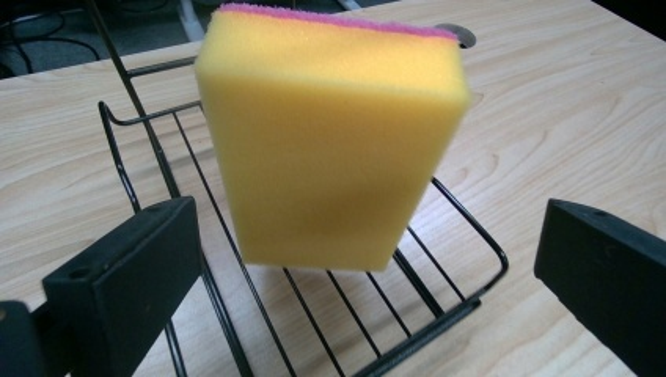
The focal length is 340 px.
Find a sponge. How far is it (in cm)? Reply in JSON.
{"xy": [333, 91], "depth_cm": 8.4}
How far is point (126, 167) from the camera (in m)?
0.234
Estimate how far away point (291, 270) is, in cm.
20.3
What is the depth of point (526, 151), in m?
0.280
